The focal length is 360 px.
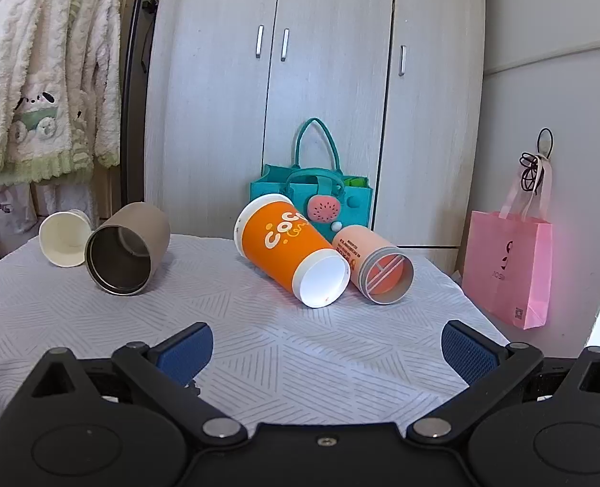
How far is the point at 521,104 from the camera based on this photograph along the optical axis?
2.783 ft

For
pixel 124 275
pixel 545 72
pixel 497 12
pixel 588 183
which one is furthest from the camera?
pixel 497 12

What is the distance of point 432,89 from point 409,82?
83 mm

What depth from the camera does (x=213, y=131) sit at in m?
0.961

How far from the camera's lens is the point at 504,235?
83.4 cm

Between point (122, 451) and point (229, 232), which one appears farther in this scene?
point (229, 232)

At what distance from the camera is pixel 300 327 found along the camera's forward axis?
1.026 ft

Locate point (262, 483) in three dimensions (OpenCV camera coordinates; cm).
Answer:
(-0.6, 3.6, 4.5)

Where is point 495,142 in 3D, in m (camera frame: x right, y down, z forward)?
(0.631, -0.334, 1.004)

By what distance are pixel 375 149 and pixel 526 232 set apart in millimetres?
509

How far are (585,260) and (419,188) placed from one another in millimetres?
596

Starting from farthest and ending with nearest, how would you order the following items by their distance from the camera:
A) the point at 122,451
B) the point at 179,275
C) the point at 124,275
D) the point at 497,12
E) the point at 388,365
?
the point at 497,12
the point at 179,275
the point at 124,275
the point at 388,365
the point at 122,451

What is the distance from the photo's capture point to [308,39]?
2.982ft

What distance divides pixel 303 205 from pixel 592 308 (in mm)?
715

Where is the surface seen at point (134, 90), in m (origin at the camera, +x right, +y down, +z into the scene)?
(-0.584, -0.526, 1.060)

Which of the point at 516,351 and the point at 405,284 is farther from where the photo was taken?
the point at 405,284

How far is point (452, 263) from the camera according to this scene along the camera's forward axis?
47.00 inches

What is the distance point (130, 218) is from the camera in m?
0.334

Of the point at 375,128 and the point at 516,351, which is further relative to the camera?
the point at 375,128

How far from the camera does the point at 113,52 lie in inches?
31.12

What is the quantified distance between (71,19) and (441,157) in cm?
115.5

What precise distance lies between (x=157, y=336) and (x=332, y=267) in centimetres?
17.5

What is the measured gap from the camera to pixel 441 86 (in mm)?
996
